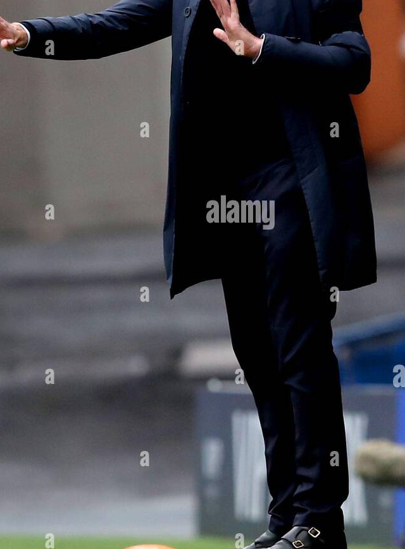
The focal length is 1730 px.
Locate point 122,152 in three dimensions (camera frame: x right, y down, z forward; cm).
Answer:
(-121, -184, 2611)

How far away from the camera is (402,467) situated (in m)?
10.3

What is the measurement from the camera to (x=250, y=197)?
5.47 metres

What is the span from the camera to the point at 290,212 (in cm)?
540

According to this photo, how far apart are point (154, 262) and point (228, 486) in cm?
1143

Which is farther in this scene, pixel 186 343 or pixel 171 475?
pixel 186 343

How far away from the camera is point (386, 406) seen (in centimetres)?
1292

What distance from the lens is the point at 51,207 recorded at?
85.4 feet

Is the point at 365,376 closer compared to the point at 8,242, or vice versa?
the point at 365,376

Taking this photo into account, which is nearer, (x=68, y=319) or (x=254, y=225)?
(x=254, y=225)

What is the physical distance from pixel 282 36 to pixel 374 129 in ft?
81.6

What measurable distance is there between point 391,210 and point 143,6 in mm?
22543

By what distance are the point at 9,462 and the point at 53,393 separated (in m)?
2.18

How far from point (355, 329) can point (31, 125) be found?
498 inches

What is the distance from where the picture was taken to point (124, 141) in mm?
26061

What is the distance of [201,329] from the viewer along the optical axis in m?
23.2

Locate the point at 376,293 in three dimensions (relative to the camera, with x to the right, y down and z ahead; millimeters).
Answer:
(2379, 256, 23713)

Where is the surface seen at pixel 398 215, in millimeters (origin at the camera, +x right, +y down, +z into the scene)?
(3130, -935, 27645)

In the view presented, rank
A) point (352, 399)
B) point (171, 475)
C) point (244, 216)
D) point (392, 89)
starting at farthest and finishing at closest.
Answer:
point (392, 89) → point (171, 475) → point (352, 399) → point (244, 216)

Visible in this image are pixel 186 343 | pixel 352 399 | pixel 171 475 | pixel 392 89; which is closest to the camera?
pixel 352 399

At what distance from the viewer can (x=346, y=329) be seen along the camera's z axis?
1506cm

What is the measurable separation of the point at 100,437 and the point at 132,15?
1488 centimetres

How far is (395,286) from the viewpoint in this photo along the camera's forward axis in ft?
77.7
